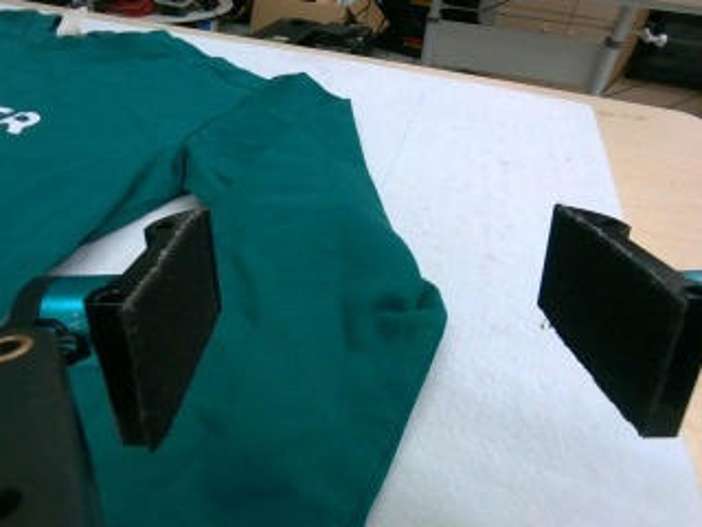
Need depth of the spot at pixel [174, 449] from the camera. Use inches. 5.0in.
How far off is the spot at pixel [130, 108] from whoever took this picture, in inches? 11.5in.
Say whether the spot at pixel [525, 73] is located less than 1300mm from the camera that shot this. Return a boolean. False
